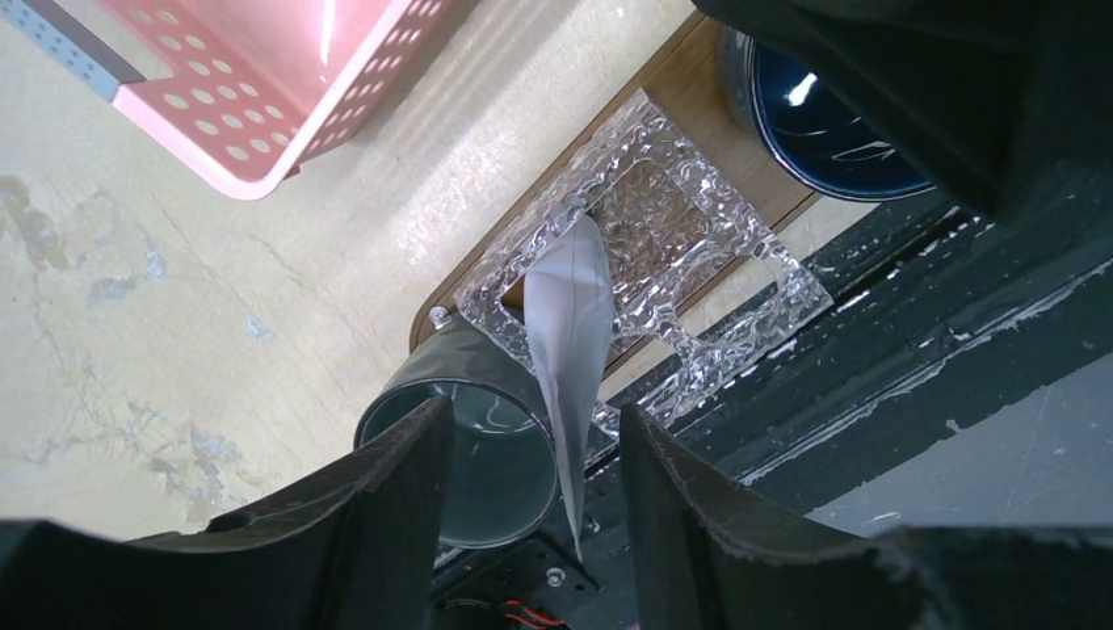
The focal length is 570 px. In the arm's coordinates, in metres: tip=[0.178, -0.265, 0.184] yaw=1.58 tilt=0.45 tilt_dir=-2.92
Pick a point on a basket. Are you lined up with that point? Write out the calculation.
Basket: pixel (284, 64)
Where the gripper would land: (541, 390)
Error right in the picture ~ -0.151 m
Error up in the picture ~ 0.086 m
Picture right, in the arm's axes = (cos(yaw), sin(yaw)) = (cos(1.58), sin(1.58)) = (-0.009, 1.000)
Picture up, in the arm's axes = (-sin(yaw), cos(yaw)) = (-1.000, -0.009)
Move = error right * picture right + error up * picture up = -0.151 * (-0.009, 1.000) + 0.086 * (-1.000, -0.009) = (-0.085, -0.152) m
Target = tip + move = (0.178, -0.265) + (-0.085, -0.152) = (0.093, -0.417) m
Length of the move = sqrt((-0.085)**2 + (-0.152)**2) = 0.174 m
Lined up (within 0.02 m)? 0.174 >= 0.02, so no
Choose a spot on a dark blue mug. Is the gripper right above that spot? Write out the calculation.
Dark blue mug: pixel (817, 137)
Where the gripper would land: (541, 390)
Error right in the picture ~ 0.086 m
Error up in the picture ~ 0.063 m
Picture right, in the arm's axes = (cos(yaw), sin(yaw)) = (cos(1.58), sin(1.58)) = (-0.009, 1.000)
Picture up, in the arm's axes = (-sin(yaw), cos(yaw)) = (-1.000, -0.009)
Move = error right * picture right + error up * picture up = 0.086 * (-0.009, 1.000) + 0.063 * (-1.000, -0.009) = (-0.064, 0.085) m
Target = tip + move = (0.178, -0.265) + (-0.064, 0.085) = (0.114, -0.180) m
Length of the move = sqrt((-0.064)**2 + 0.085**2) = 0.106 m
Lined up (within 0.02 m)? 0.106 >= 0.02, so no
